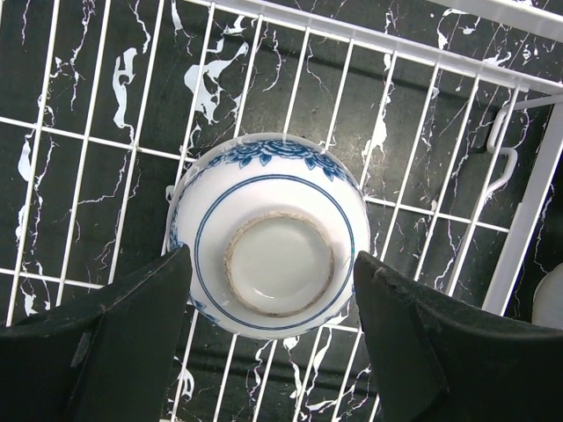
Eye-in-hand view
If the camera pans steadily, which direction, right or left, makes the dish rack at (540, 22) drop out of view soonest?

Left

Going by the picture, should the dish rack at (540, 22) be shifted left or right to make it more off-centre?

Right

